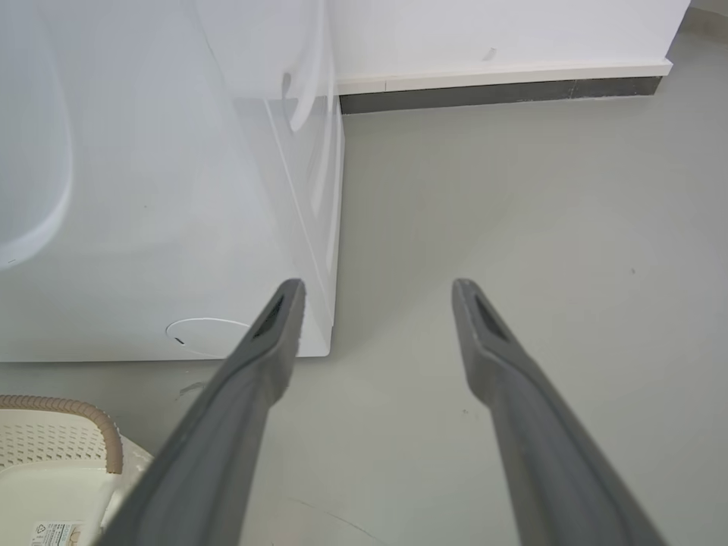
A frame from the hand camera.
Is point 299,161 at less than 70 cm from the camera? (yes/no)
Yes
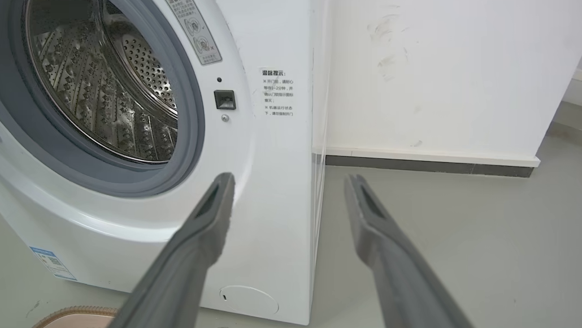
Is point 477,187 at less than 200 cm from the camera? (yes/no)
Yes
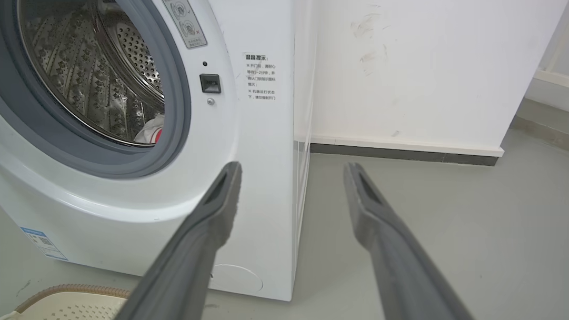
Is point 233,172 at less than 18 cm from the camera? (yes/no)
Yes
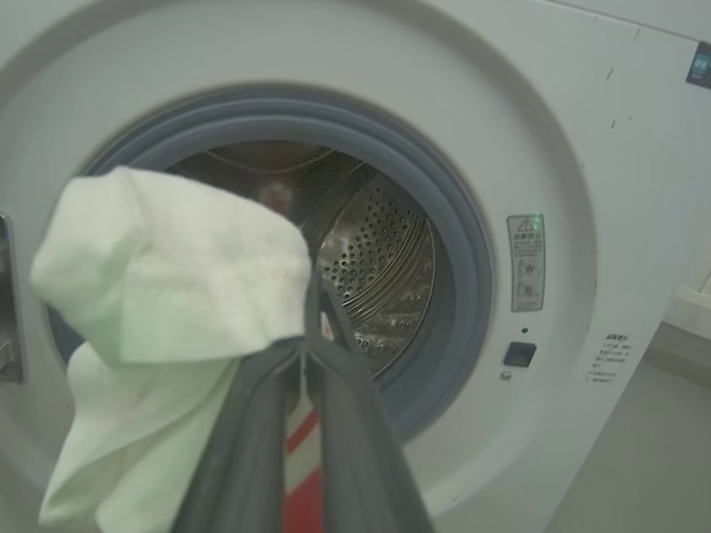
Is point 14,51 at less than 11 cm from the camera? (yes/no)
No
